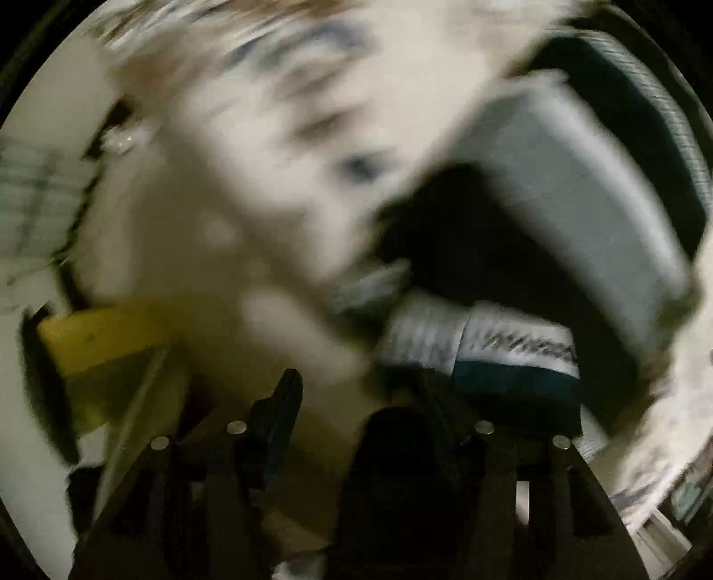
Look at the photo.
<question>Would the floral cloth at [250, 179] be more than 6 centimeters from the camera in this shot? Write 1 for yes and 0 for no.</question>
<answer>1</answer>
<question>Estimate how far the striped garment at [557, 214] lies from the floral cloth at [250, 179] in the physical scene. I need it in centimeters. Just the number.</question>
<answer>17.4</answer>
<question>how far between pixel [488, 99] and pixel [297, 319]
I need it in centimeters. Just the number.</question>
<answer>18.6</answer>
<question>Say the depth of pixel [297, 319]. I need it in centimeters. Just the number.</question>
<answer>17.8</answer>
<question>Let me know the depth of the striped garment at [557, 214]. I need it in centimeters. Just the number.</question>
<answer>11.0</answer>
